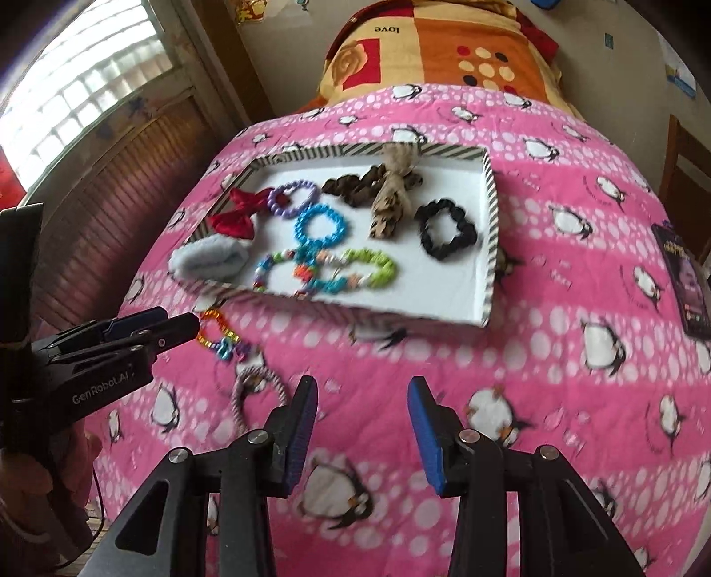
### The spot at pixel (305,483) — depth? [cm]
16.4 cm

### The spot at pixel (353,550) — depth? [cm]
13.3 cm

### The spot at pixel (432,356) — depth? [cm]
19.0 cm

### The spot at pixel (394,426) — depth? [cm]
17.2 cm

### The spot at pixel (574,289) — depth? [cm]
18.5 cm

